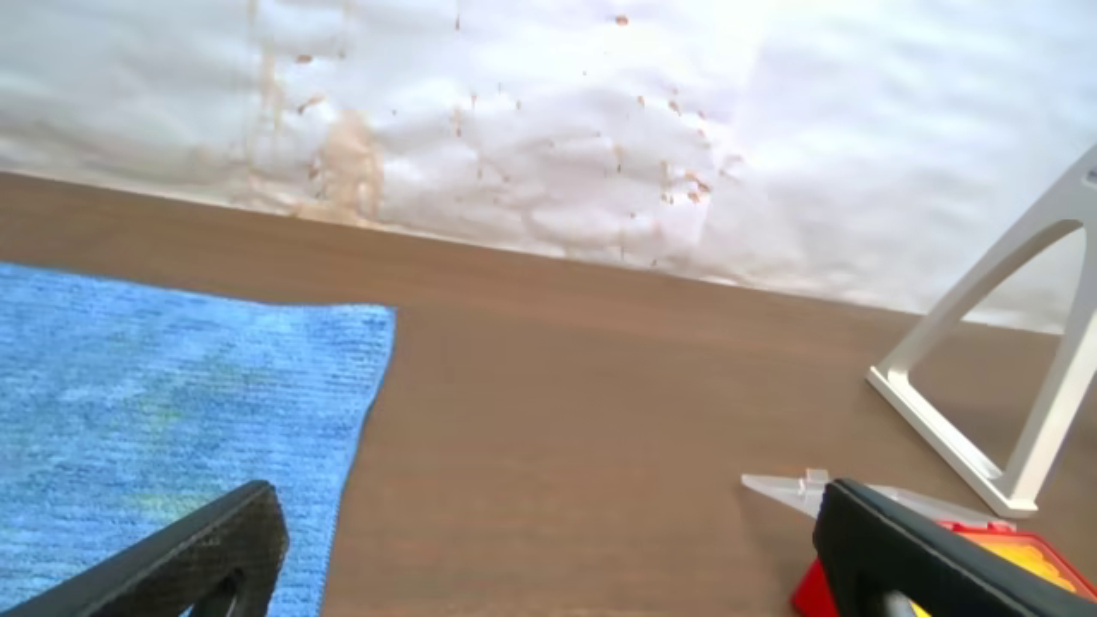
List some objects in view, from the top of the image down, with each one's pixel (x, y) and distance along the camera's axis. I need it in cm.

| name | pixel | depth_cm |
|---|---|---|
| white plastic stand | [1070, 204] | 37.9 |
| blue cloth | [125, 408] | 31.3 |
| red plastic container | [1031, 552] | 28.0 |

